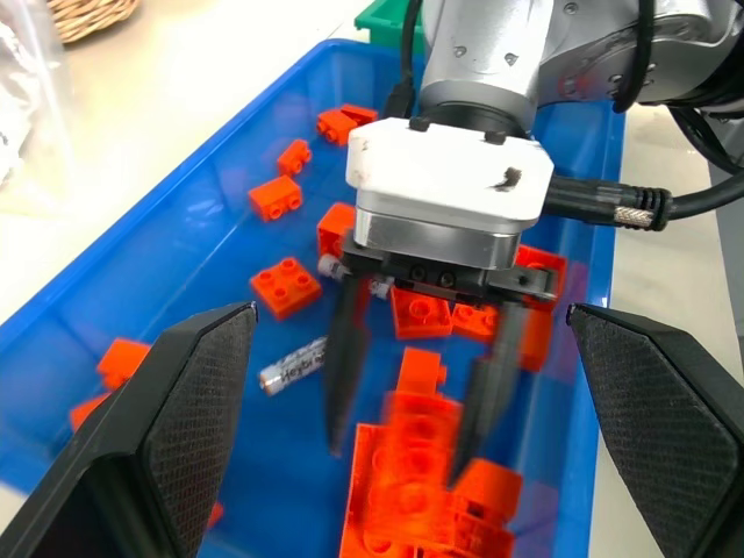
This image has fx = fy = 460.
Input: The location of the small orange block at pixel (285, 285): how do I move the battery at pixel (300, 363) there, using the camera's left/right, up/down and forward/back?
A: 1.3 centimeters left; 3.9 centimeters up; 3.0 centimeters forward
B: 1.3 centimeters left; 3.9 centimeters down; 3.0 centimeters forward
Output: A
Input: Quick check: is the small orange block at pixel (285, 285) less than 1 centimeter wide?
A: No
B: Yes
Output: A
